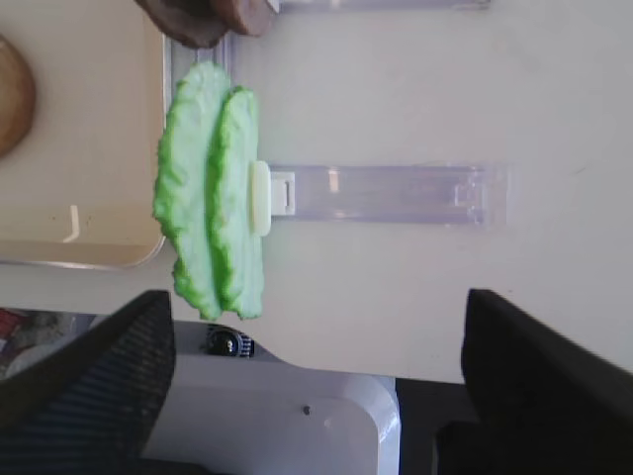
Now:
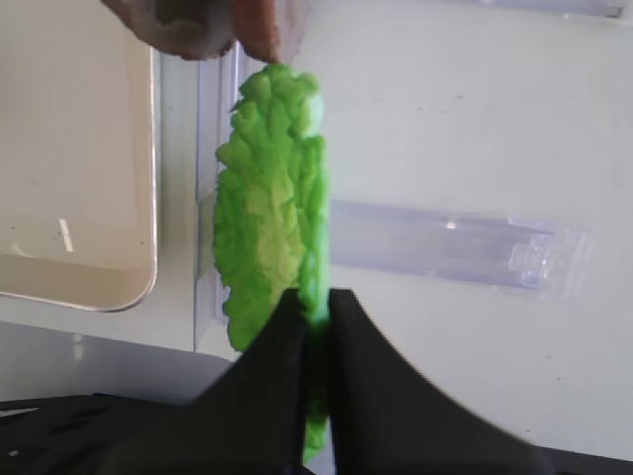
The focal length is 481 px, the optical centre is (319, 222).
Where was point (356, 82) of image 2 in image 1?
[313, 70]
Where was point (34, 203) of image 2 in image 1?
[73, 195]
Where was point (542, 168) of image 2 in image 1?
[463, 118]
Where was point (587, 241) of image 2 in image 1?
[514, 174]
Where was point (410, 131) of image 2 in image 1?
[358, 101]
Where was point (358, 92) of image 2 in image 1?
[316, 77]
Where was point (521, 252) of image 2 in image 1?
[462, 191]
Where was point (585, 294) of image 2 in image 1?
[523, 222]
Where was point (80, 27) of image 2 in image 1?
[115, 55]
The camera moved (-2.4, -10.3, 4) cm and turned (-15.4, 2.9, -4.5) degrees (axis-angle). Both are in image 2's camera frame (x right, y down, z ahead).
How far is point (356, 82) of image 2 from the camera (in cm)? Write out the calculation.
Match in image 1: (313, 70)
Lens distortion: small
With the camera's turn undone = (313, 70) rotated by (15.4, -2.9, 4.5) degrees = (305, -91)
Shift in y = -91 - 82 = -173 px
Pixels from centre = -91 - 222 = -313 px
Depth = (focal length × move down - pixels from centre × move ahead) / shift = (481 × (-10.3) - (-313) × 4) / (-173) = (-4954.3 - (-1252)) / (-173) = -3702.3 / (-173) = 21.4 cm
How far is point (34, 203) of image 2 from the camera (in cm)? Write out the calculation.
Match in image 1: (73, 195)
Lens distortion: small
With the camera's turn undone = (73, 195) rotated by (15.4, -2.9, 4.5) degrees = (34, 35)
Shift in y = 35 - 203 = -168 px
Pixels from centre = 35 - 222 = -187 px
Depth = (focal length × move down - pixels from centre × move ahead) / shift = (481 × (-10.3) - (-187) × 4) / (-168) = (-4954.3 - (-748)) / (-168) = -4206.3 / (-168) = 25.0 cm
